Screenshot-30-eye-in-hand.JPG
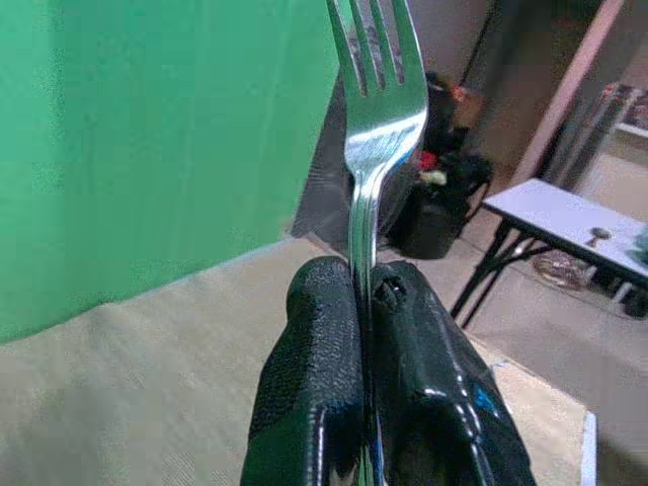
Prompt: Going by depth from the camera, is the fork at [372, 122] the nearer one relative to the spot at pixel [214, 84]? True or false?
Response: True

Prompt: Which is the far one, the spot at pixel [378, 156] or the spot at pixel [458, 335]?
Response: The spot at pixel [378, 156]

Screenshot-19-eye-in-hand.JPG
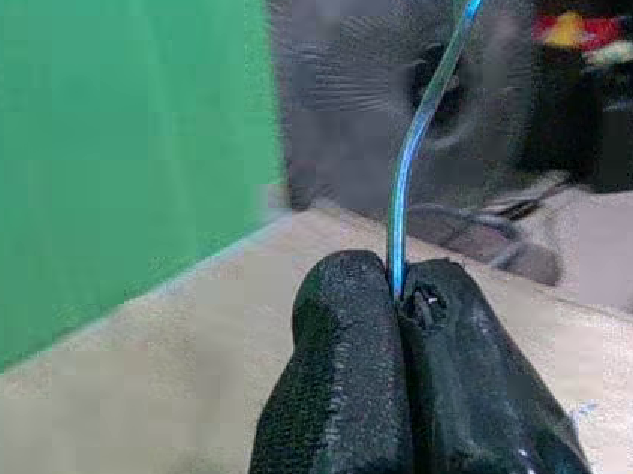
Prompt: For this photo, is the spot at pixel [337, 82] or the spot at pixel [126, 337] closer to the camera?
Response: The spot at pixel [126, 337]

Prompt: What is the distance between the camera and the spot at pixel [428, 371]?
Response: 6.8 cm

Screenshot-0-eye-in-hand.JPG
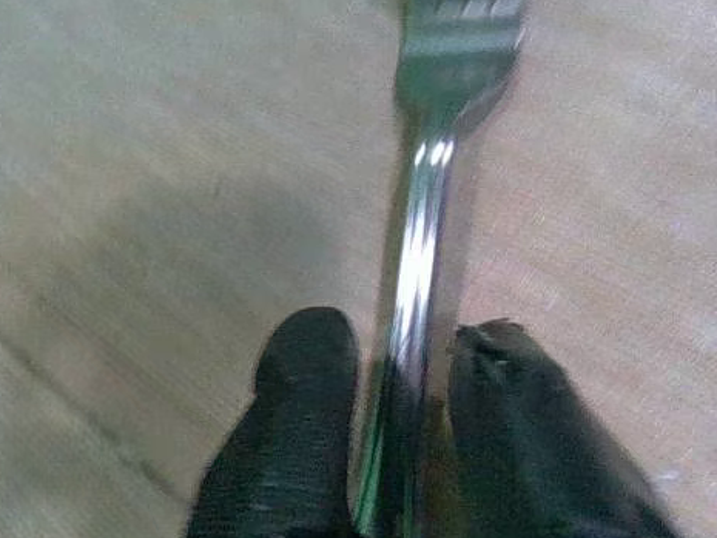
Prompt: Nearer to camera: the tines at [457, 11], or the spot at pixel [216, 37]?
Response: The tines at [457, 11]

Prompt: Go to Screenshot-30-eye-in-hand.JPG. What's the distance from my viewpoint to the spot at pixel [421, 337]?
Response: 6.5 cm

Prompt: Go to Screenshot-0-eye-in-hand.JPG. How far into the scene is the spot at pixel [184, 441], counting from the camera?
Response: 12.5 cm

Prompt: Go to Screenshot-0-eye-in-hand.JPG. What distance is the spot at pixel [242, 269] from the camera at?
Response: 13.7 cm

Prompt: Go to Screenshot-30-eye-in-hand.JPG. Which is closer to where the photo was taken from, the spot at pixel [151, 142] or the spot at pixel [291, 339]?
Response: The spot at pixel [291, 339]

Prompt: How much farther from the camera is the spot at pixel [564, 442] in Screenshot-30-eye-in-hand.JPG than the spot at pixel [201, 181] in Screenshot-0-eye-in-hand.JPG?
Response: 18.2 cm

